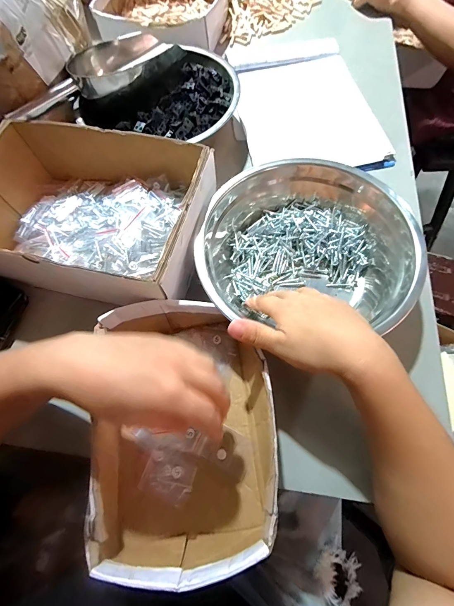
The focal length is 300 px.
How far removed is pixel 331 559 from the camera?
0.42 meters

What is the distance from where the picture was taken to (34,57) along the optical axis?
0.39 m

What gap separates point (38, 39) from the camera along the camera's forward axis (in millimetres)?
395

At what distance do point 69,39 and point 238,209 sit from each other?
35.3 centimetres

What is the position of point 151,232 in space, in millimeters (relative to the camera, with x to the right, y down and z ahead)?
(-92, -85, 360)

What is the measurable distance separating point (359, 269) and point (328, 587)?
0.43 meters

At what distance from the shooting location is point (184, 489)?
306 millimetres

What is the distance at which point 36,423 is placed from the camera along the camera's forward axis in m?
0.32

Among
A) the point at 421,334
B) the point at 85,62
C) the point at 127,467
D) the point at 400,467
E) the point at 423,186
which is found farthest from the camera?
the point at 423,186

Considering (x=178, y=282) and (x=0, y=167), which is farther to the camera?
(x=0, y=167)

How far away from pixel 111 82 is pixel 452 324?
3.550 feet

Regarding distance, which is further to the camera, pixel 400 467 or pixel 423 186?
pixel 423 186

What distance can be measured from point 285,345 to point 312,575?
0.38 meters

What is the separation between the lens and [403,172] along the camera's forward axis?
0.46m

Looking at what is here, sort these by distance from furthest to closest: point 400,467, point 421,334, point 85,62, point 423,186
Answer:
point 423,186 > point 85,62 > point 421,334 > point 400,467

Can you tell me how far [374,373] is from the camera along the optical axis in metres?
0.23

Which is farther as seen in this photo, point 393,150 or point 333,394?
point 393,150

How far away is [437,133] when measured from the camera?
2.566ft

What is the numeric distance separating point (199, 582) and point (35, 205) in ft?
1.61

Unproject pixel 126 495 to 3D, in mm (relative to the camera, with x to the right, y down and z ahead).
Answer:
(-102, 195, 302)

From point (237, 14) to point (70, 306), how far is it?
68.6 centimetres

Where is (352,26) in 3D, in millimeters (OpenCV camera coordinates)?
(255, -559, 603)

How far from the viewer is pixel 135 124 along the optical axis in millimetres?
421
